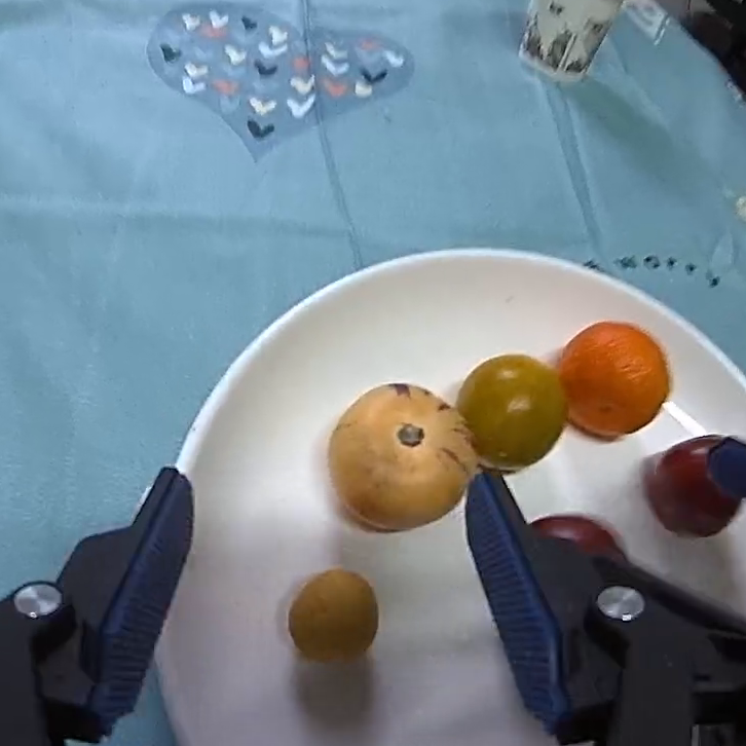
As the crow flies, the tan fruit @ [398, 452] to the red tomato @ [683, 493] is 11.2 centimetres.
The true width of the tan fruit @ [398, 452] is 4.4 centimetres.
